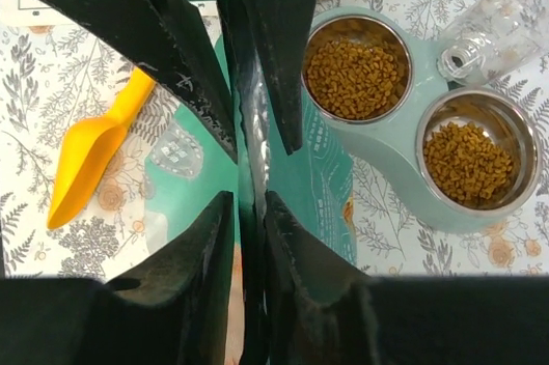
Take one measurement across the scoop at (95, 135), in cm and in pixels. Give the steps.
Physical size ≈ 14.4 cm
Endpoints: (48, 218), (121, 90)
Size in pixels = √((121 − 48)² + (218 − 90)²) = 147 px
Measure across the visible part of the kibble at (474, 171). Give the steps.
Physical size ≈ 9.7 cm
Endpoints: (434, 133), (501, 197)
Size in pixels = √((501 − 434)² + (197 − 133)²) = 93 px
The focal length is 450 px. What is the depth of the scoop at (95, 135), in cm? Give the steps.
Distance from the camera = focal length × physical size / size in pixels = 450 × 14.4 / 147 = 44.1 cm
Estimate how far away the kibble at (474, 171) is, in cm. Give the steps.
Distance from the camera = focal length × physical size / size in pixels = 450 × 9.7 / 93 = 46.9 cm
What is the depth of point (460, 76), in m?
0.455
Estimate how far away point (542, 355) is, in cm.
3.0
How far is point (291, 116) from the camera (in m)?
0.140
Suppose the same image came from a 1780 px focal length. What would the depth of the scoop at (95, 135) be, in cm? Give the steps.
Distance from the camera = focal length × physical size / size in pixels = 1780 × 14.4 / 147 = 174.4 cm
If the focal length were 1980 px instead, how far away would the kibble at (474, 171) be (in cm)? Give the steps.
Distance from the camera = focal length × physical size / size in pixels = 1980 × 9.7 / 93 = 206.5 cm
